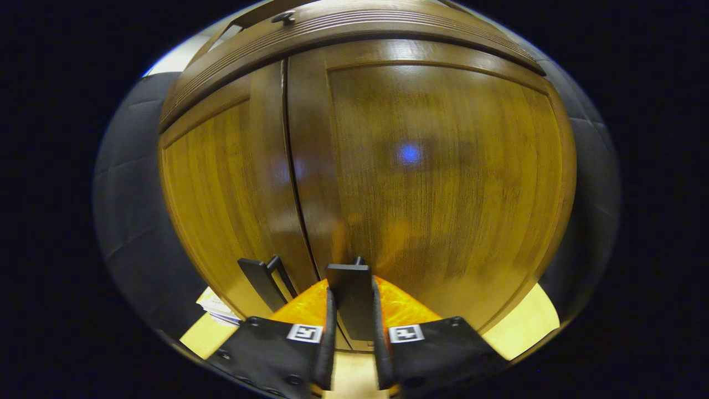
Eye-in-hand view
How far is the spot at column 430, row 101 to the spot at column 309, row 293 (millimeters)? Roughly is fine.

Straight line: 171 millimeters.

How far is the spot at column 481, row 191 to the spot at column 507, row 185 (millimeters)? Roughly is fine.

Straight line: 26 millimeters.

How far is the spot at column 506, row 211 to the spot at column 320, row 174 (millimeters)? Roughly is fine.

Straight line: 148 millimeters.

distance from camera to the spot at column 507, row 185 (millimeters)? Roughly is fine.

Around 97 millimeters.

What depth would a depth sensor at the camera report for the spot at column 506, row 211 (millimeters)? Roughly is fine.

Looks like 104 millimeters.

